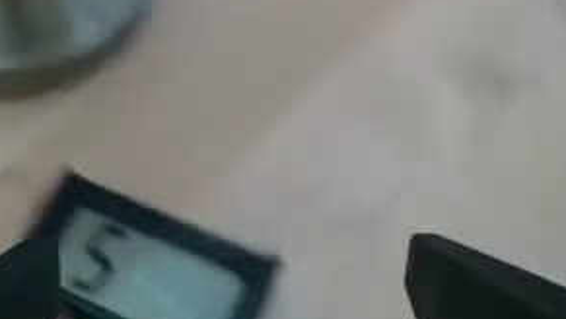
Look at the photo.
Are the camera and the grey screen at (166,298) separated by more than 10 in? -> no
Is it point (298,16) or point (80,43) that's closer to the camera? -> Depth-wise, of point (298,16) and point (80,43), the nearer is point (80,43).
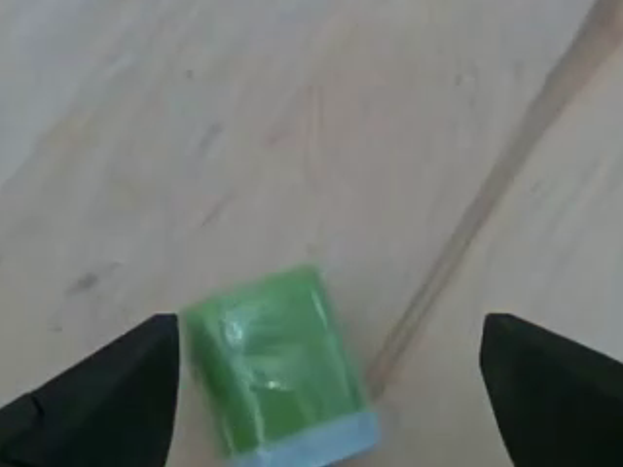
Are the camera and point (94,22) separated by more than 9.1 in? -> no
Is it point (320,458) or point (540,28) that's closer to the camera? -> Depth-wise, of point (320,458) and point (540,28), the nearer is point (320,458).
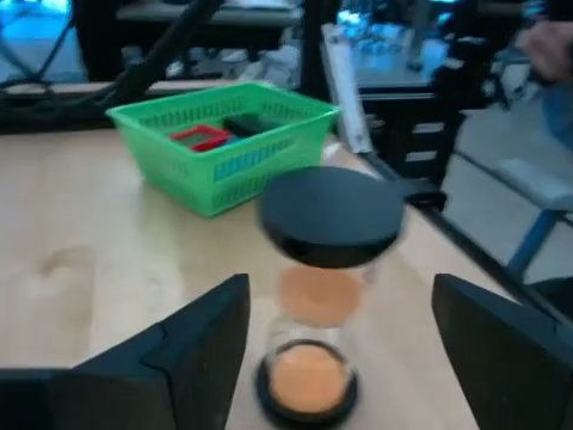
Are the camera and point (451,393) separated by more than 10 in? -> no
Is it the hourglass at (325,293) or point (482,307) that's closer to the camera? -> Depth-wise, of the hourglass at (325,293) and point (482,307), the nearer is point (482,307).
